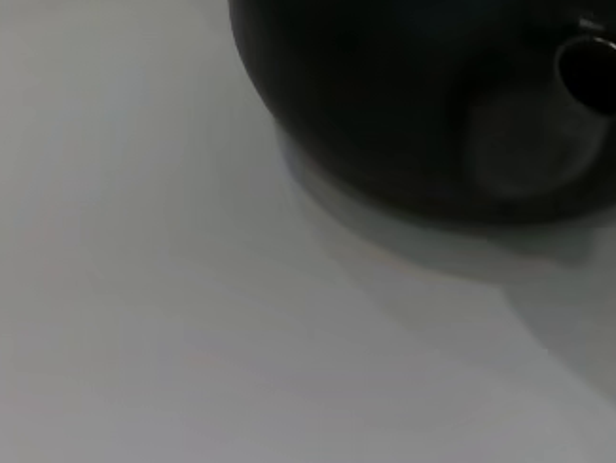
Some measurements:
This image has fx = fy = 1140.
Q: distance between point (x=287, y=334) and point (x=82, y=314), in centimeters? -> 4.6
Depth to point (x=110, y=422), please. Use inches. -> 9.7
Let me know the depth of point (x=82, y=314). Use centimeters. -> 26.9
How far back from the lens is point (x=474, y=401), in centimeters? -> 24.9
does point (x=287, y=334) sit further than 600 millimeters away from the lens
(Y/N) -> N
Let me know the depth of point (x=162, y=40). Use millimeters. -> 351
